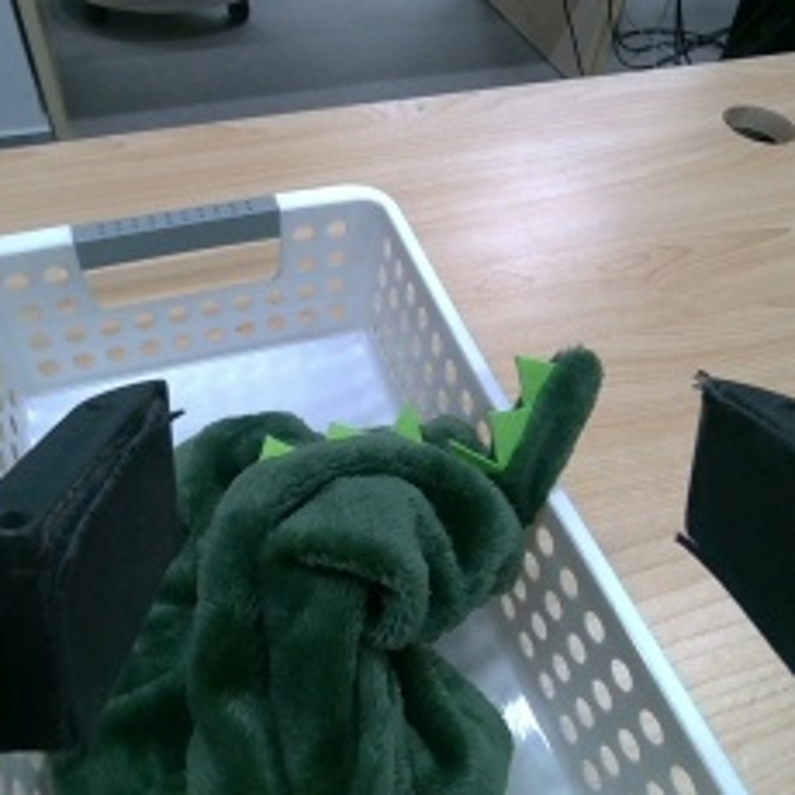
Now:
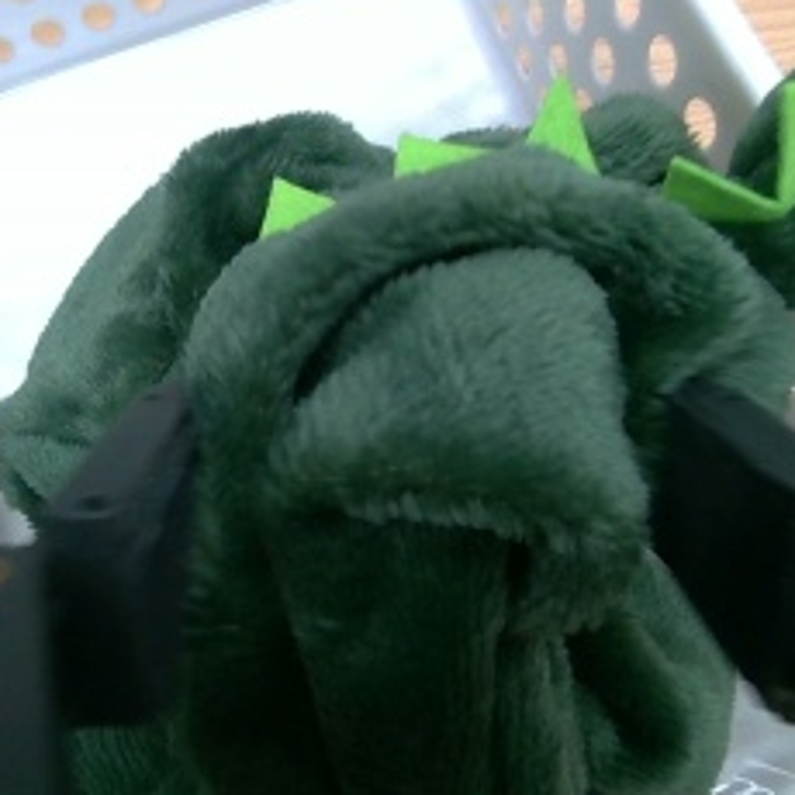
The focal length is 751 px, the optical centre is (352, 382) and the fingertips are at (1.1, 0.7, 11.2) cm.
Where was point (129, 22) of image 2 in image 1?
[166, 352]
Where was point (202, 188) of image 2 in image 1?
[216, 445]
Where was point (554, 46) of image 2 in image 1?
[422, 390]
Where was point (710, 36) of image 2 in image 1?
[484, 392]
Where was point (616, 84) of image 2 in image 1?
[447, 410]
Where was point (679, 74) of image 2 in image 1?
[473, 408]
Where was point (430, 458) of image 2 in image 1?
[334, 539]
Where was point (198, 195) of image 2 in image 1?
[213, 449]
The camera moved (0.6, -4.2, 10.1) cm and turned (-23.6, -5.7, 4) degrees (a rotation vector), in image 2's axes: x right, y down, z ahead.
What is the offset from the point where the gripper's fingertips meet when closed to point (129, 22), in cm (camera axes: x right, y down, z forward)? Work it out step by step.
In image 1: (166, 352)
Lens distortion: small
Corrected for the turn = (166, 352) rotated by (23.6, 5.7, -4) degrees = (216, 34)
Disparity in x = 216 - 129 = 87 px
Pixels from centre = 216 - 352 = -136 px
Depth = (focal length * move right - pixels from centre * move ahead) / disparity = (751 * 0.6 - (-136) * 10.1) / 87 = (450.6 - (-1373.6)) / 87 = 1824.2 / 87 = 21.0 cm
Right of the camera = (x - centre x) * depth / focal length = (129 - 352) * 21.0 / 751 = -6.2 cm
Down from the camera = (y - centre y) * depth / focal length = (22 - 382) * 21.0 / 751 = -10.1 cm
From the fingertips = (right, down, depth) - fingertips = (-6.2, -10.1, 21.0) - (1.1, 0.7, 11.2) = (-7.3, -10.8, 9.8) cm
If I closed now, would that point be between the fingertips? no
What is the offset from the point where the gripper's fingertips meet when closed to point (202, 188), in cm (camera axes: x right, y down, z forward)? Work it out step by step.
In image 1: (216, 445)
Lens distortion: small
Corrected for the turn = (216, 445) rotated by (23.6, 5.7, -4) degrees = (282, 135)
Disparity in x = 282 - 202 = 80 px
Pixels from centre = 282 - 352 = -70 px
Depth = (focal length * move right - pixels from centre * move ahead) / disparity = (751 * 0.6 - (-70) * 10.1) / 80 = (450.6 - (-707)) / 80 = 1157.6 / 80 = 14.5 cm
Right of the camera = (x - centre x) * depth / focal length = (202 - 352) * 14.5 / 751 = -2.9 cm
Down from the camera = (y - centre y) * depth / focal length = (188 - 382) * 14.5 / 751 = -3.7 cm
From the fingertips = (right, down, depth) - fingertips = (-2.9, -3.7, 14.5) - (1.1, 0.7, 11.2) = (-4.0, -4.4, 3.3) cm
If I closed now, would that point be between the fingertips? no
